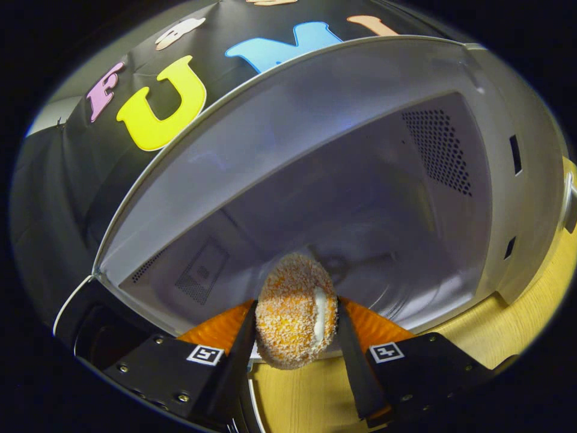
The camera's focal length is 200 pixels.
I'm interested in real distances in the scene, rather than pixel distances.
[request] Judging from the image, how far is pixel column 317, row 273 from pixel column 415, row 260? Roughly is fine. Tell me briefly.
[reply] 13 centimeters or so.
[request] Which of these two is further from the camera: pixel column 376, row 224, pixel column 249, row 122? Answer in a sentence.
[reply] Pixel column 376, row 224 is further.
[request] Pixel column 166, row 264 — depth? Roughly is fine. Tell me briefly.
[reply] Roughly 19 centimeters from the viewpoint.
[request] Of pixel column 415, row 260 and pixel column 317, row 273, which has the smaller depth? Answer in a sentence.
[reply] The closer one is pixel column 317, row 273.
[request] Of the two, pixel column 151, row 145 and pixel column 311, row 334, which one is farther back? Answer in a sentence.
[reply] That's pixel column 151, row 145.
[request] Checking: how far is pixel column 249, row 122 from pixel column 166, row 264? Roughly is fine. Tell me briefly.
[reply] Somewhere around 22 centimeters.
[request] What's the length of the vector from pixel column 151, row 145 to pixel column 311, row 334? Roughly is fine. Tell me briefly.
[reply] Around 56 centimeters.
